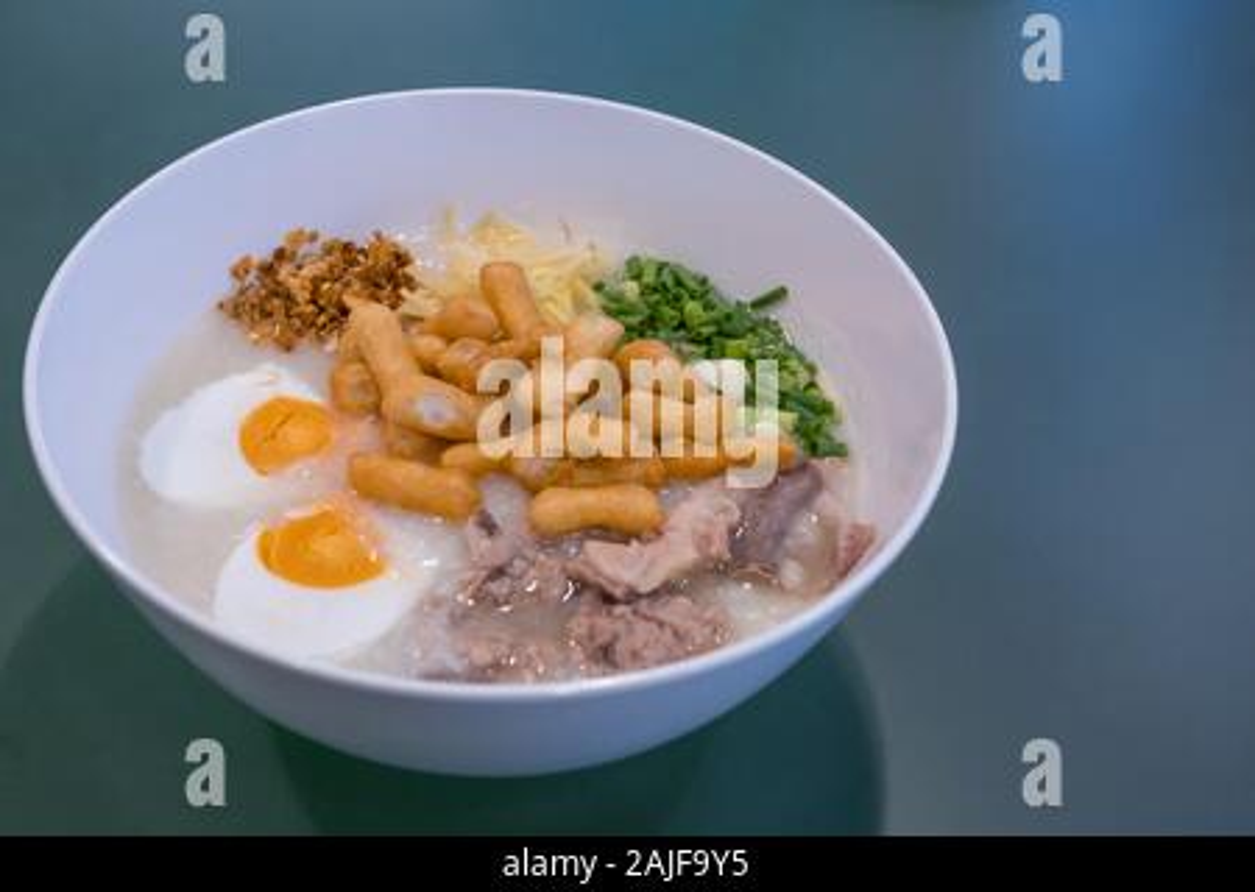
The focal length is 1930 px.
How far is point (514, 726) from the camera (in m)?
0.323
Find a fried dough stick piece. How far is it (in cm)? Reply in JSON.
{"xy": [408, 380], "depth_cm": 39.7}
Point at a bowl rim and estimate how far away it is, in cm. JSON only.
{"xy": [492, 689], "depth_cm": 31.4}
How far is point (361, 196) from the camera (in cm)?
45.1
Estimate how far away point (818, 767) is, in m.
0.379
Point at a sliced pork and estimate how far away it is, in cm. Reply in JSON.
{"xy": [662, 553], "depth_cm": 37.7}
